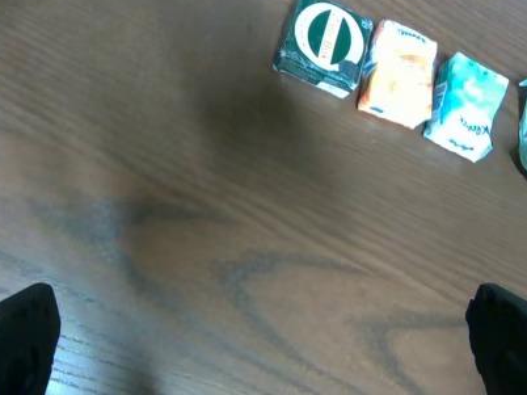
<question>Report the horizontal and vertical correction that brings the gripper in line with the green pack at x=325, y=40.</question>
<answer>1.9 inches right and 0.5 inches up</answer>
<question>How far in front of the end effector tip, along its axis, is the green pack at x=325, y=40?</question>
<answer>around 9.8 inches</answer>
